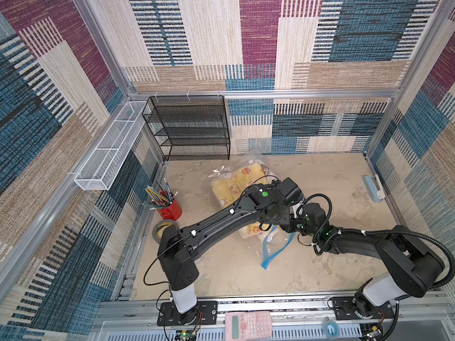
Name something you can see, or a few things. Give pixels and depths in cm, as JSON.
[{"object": "black wire mesh shelf", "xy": [182, 126], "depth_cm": 111.5}]
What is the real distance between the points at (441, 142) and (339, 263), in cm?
57.9
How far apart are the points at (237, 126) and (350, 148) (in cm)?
66.3
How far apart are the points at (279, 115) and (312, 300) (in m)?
0.815
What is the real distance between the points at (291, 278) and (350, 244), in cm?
33.0
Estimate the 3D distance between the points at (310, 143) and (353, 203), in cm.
40.1
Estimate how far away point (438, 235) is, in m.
0.794
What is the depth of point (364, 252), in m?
0.562
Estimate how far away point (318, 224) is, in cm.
69.7
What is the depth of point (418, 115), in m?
0.876
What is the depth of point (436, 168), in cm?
79.1
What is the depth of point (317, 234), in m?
0.698
